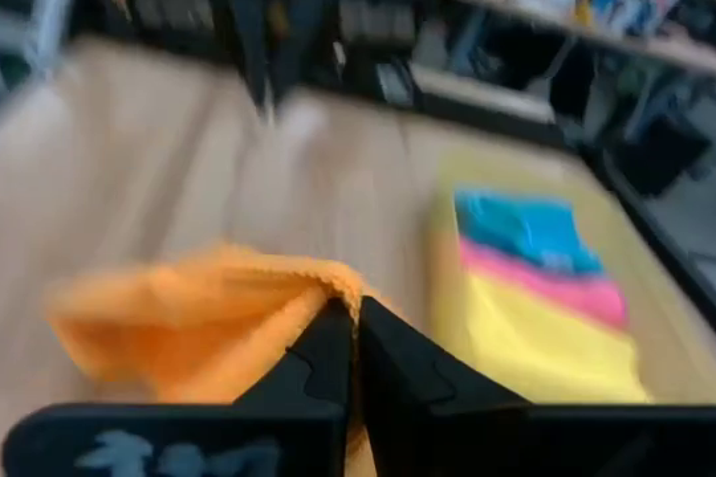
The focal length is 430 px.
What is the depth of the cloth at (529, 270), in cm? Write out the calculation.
Physical size ≈ 13.7 cm
Edge pixels: (461, 243), (624, 309)
Size in pixels = √((624 - 461)² + (309 - 243)²) = 176 px
Distance from the camera = focal length · physical size / size in pixels = 430 · 13.7 / 176 = 33.5 cm
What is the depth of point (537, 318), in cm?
31.7
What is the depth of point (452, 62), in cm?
241.9
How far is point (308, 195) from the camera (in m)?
0.42
